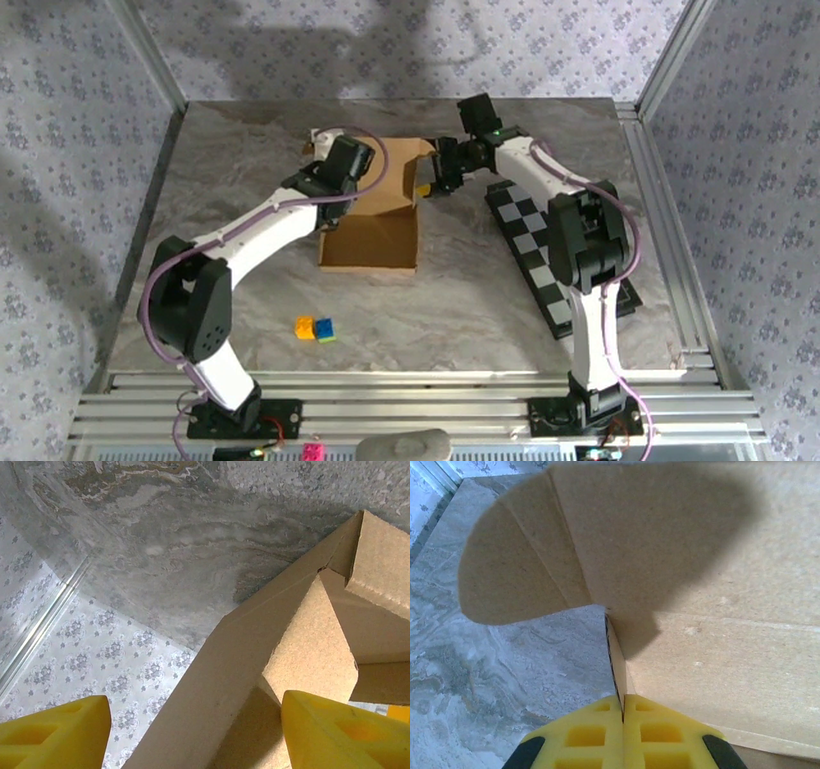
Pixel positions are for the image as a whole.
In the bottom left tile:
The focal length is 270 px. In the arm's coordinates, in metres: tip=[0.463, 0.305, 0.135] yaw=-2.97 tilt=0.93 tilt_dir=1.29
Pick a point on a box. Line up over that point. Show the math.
Box: pixel (300, 639)
Where the gripper would land: (310, 483)
Offset right in the image ≈ 0.027 m, ignoring height (the point only appears left of the landing spot because of the viewpoint)
Offset up in the image ≈ -0.015 m
Image right, in the arm's axes = (cos(yaw), sin(yaw)) = (cos(-2.97), sin(-2.97)) = (-0.985, -0.171)
Image up, in the arm's axes = (-sin(yaw), cos(yaw)) = (0.171, -0.985)
Move = offset right × image right + offset up × image up = 0.027 × (-0.985, -0.171) + (-0.015) × (0.171, -0.985) = (-0.029, 0.010) m
New position = tip + move = (0.463, 0.305) + (-0.029, 0.010) = (0.434, 0.315) m
Distance to move = √((-0.029)² + 0.010²) = 0.031 m
Lined up already (within 0.02 m)? 0.031 ≥ 0.02, so no
